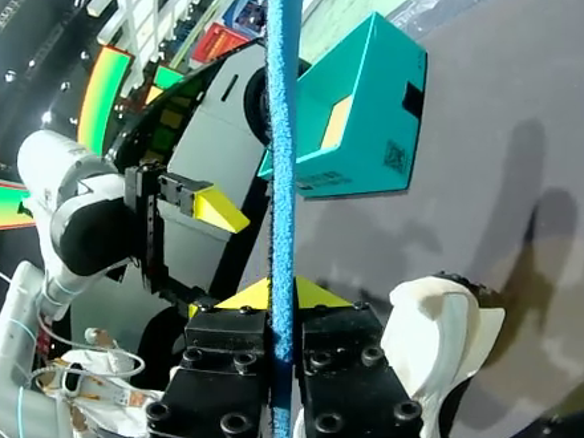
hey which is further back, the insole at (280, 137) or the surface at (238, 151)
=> Probably the surface at (238, 151).
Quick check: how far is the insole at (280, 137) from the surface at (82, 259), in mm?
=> That's roughly 212mm.
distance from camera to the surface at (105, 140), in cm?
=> 551cm, roughly.
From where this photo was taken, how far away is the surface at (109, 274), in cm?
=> Looks like 220cm.
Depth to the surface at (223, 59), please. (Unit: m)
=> 2.51m from the camera.
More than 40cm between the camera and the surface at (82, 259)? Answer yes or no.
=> No.
